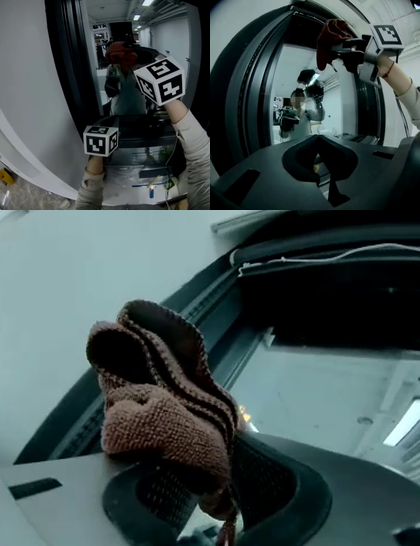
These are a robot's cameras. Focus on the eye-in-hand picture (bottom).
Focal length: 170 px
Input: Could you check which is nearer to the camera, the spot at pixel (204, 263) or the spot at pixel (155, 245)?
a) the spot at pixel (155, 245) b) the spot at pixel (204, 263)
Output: a)
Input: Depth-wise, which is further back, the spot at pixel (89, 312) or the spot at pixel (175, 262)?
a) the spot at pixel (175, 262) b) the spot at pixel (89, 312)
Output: a)
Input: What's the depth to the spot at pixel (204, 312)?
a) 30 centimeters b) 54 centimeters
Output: a)
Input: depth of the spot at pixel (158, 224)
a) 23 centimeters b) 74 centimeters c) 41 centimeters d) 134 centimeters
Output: a)
